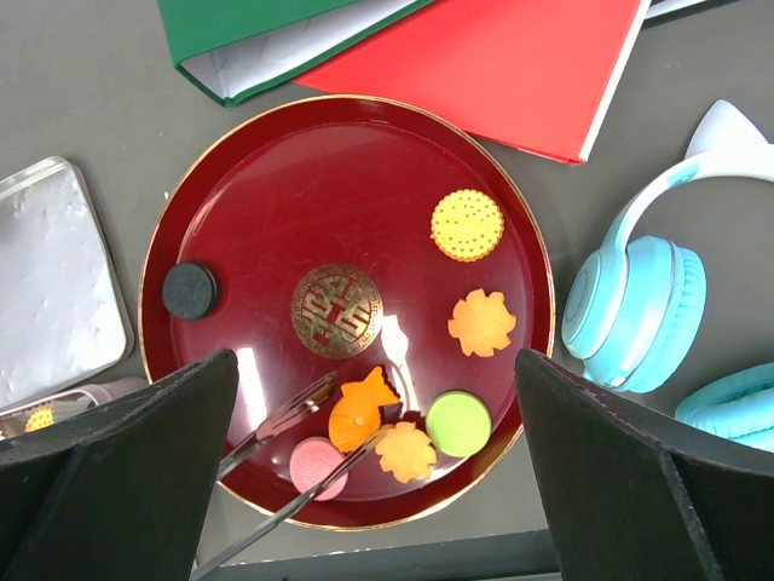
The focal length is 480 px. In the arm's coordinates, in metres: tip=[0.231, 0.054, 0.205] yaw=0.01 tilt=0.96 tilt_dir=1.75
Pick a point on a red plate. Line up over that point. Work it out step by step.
Red plate: at (327, 182)
Where the gripper would land: (439, 342)
Gap right in the picture ≈ -0.083 m
Gap up in the picture ≈ 0.117 m
Picture right, in the arm's axes = (cos(yaw), sin(yaw)) = (cos(0.01), sin(0.01)) = (1.000, 0.010)
Picture up, in the arm's axes = (-sin(yaw), cos(yaw)) = (-0.010, 1.000)
Move = gap right × picture right + gap up × picture up = -0.083 × (1.000, 0.010) + 0.117 × (-0.010, 1.000) = (-0.084, 0.116) m
Target = tip + move = (0.231, 0.054) + (-0.084, 0.116) = (0.147, 0.170) m
Distance to move = √((-0.084)² + 0.116²) = 0.143 m
Lined up before moving (within 0.02 m)? 0.143 ≥ 0.02, so no
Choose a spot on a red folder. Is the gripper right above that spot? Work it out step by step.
Red folder: at (523, 73)
Where the gripper would land: (439, 342)
Gap right in the picture ≈ 0.057 m
Gap up in the picture ≈ 0.173 m
Picture right, in the arm's axes = (cos(yaw), sin(yaw)) = (cos(0.01), sin(0.01)) = (1.000, 0.010)
Picture up, in the arm's axes = (-sin(yaw), cos(yaw)) = (-0.010, 1.000)
Move = gap right × picture right + gap up × picture up = 0.057 × (1.000, 0.010) + 0.173 × (-0.010, 1.000) = (0.055, 0.174) m
Target = tip + move = (0.231, 0.054) + (0.055, 0.174) = (0.286, 0.228) m
Distance to move = √(0.055² + 0.174²) = 0.182 m
Lined up (within 0.02 m)? 0.182 ≥ 0.02, so no
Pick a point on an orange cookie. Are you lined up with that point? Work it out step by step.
Orange cookie: at (481, 323)
Where the gripper would land: (439, 342)
Gap right in the picture ≈ 0.029 m
Gap up in the picture ≈ 0.013 m
Picture right, in the arm's axes = (cos(yaw), sin(yaw)) = (cos(0.01), sin(0.01)) = (1.000, 0.010)
Picture up, in the arm's axes = (-sin(yaw), cos(yaw)) = (-0.010, 1.000)
Move = gap right × picture right + gap up × picture up = 0.029 × (1.000, 0.010) + 0.013 × (-0.010, 1.000) = (0.029, 0.013) m
Target = tip + move = (0.231, 0.054) + (0.029, 0.013) = (0.260, 0.067) m
Distance to move = √(0.029² + 0.013²) = 0.032 m
Lined up (within 0.02 m)? 0.032 ≥ 0.02, so no
